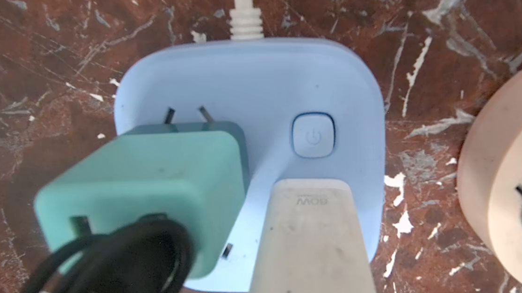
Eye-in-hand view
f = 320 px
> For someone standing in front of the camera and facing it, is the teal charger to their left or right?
right
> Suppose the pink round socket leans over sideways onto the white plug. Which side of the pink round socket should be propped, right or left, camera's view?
left
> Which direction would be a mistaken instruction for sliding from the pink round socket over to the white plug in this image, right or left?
right
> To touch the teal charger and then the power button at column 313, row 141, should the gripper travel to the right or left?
right
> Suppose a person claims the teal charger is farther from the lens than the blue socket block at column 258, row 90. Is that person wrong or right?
wrong
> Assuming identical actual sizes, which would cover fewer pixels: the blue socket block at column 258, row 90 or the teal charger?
the blue socket block
